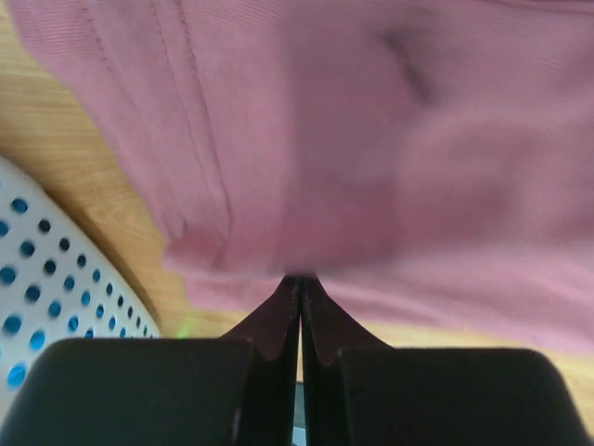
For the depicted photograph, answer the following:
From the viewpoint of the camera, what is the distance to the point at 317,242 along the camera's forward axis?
14.7 cm

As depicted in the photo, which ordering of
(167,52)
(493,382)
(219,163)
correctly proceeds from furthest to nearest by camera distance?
1. (219,163)
2. (167,52)
3. (493,382)

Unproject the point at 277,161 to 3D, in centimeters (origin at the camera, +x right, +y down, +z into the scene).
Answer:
(-0.9, -2.2, 12.1)

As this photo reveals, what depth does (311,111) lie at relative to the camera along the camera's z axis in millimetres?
105

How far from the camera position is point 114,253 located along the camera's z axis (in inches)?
7.12

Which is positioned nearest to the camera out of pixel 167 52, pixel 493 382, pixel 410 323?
pixel 493 382

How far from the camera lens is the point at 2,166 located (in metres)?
0.13

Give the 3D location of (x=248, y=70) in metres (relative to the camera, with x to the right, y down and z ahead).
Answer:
(-0.015, -0.042, 0.097)

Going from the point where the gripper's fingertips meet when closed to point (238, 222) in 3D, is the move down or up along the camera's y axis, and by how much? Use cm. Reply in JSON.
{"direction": "up", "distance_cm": 2.2}

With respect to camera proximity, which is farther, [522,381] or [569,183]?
[569,183]

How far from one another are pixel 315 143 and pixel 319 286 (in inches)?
1.81

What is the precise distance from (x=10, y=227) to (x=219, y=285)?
0.09 meters

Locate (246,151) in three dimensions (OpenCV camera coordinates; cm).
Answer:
(-1.9, -2.4, 12.1)

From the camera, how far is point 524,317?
155 millimetres

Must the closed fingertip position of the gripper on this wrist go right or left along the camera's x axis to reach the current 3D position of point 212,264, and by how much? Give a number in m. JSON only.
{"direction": "left", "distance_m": 0.040}

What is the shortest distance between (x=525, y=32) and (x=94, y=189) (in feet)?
0.50

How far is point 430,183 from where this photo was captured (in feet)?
0.38

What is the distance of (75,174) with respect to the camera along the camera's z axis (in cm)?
14.1

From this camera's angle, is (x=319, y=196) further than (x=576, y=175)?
Yes

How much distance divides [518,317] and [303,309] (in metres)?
0.11

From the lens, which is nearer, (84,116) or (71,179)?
(84,116)

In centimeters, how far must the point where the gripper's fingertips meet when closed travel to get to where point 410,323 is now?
6.7

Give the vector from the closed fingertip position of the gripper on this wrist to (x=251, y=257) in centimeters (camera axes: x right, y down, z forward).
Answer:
(-2.2, -0.6, 1.0)

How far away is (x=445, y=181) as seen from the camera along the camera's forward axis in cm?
11.5

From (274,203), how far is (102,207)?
7.7cm

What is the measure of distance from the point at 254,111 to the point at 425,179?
0.189 feet

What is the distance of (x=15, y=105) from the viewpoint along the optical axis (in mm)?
120
